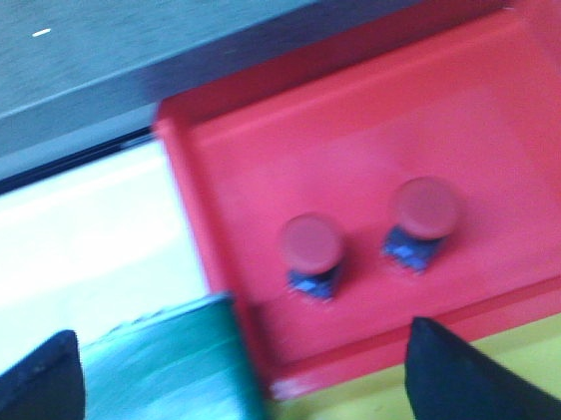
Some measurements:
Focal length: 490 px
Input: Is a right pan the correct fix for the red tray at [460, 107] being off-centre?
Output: Yes
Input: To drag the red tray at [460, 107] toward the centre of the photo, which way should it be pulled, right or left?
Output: Left
